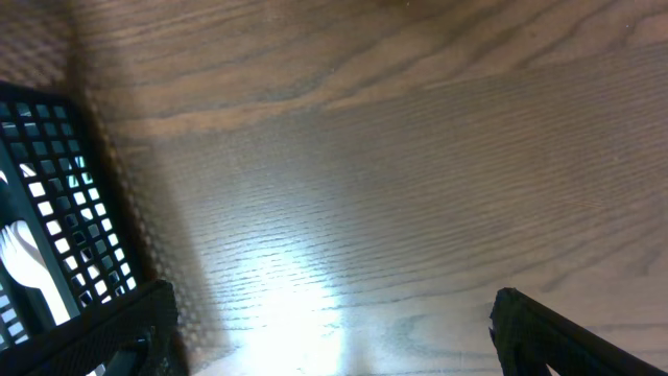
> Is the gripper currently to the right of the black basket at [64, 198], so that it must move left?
yes
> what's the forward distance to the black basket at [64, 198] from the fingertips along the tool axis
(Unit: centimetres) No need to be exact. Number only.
12
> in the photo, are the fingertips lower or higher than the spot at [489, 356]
higher
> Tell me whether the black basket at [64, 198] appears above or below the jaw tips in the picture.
above
